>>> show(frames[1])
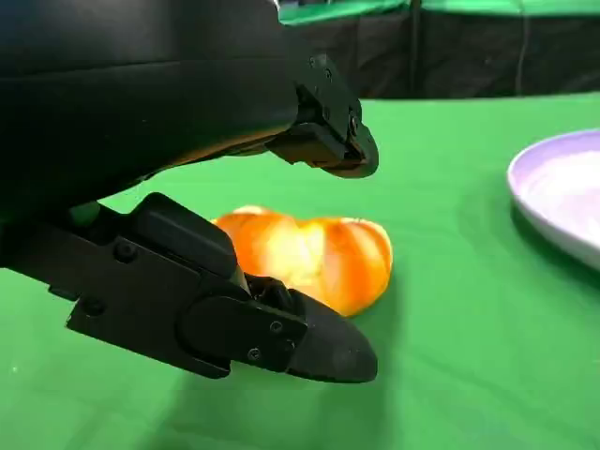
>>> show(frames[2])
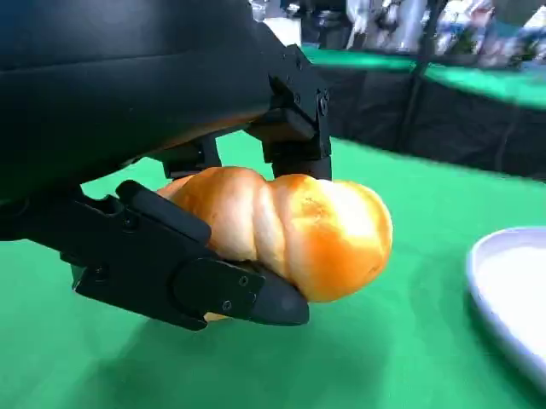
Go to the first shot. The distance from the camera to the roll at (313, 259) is 0.164 metres.
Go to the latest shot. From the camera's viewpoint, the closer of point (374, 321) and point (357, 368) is point (357, 368).
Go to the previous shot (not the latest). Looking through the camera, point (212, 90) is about 0.069 metres away.
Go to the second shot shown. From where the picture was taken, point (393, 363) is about 0.171 metres away.
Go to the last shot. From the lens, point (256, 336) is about 0.182 metres away.
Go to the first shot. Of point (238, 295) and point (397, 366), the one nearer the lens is point (238, 295).
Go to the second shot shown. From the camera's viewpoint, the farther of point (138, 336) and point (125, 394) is point (138, 336).
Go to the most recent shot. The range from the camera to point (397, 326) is 0.195 metres.
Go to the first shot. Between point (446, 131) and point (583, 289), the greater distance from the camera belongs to point (446, 131).
